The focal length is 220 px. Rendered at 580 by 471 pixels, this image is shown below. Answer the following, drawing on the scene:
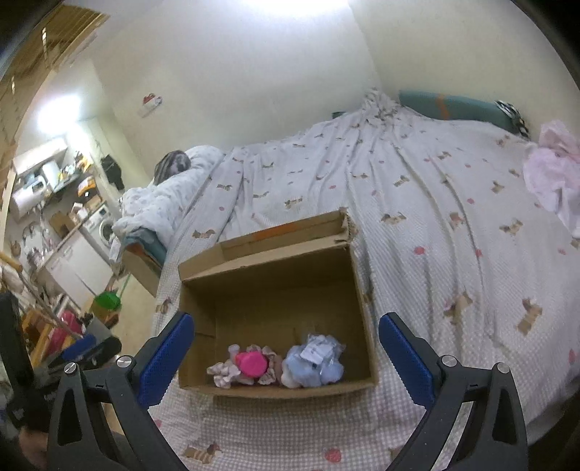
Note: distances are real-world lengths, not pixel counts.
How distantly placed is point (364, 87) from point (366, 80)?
0.213ft

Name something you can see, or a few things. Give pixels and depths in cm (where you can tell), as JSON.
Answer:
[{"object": "open cardboard box", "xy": [276, 290], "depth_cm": 40.2}, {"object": "bed sheet", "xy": [417, 202], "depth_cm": 49.8}, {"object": "pink-white garment", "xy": [555, 173]}, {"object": "pink heart", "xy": [250, 364], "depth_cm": 31.2}, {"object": "pale blue soft toy", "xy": [314, 364], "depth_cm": 26.9}]

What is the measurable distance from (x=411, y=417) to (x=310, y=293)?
263 mm

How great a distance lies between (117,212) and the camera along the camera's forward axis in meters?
2.50

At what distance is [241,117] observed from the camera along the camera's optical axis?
145.1 centimetres

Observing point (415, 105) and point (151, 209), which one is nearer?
point (151, 209)

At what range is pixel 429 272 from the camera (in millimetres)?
339

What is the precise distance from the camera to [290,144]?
1.15m

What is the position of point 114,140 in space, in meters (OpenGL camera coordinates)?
(-2.760, 1.757, -2.411)

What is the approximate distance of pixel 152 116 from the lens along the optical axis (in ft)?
4.29

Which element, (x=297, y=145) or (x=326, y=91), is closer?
(x=297, y=145)

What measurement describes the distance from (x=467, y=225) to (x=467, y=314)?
23.6 cm

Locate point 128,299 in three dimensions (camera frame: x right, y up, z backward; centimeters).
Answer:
(-151.6, -46.2, -168.6)

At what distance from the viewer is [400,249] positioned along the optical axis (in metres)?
0.40

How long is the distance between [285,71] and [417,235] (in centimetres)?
156.4

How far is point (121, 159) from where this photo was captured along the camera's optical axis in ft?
8.48

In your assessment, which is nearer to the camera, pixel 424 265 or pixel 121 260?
pixel 424 265

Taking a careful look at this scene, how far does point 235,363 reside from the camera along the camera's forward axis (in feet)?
1.05
